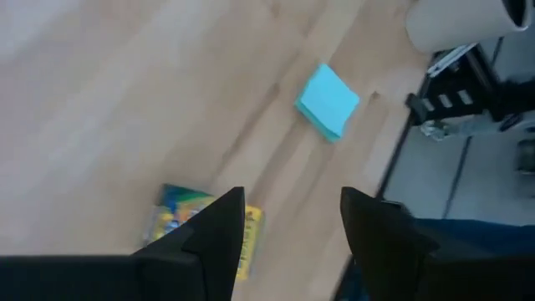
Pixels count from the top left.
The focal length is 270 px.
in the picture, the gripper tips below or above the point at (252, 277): above
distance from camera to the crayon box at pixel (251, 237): 0.272 m
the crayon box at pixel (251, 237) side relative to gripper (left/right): left
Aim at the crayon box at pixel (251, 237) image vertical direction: down
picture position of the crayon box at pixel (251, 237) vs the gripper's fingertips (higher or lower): lower
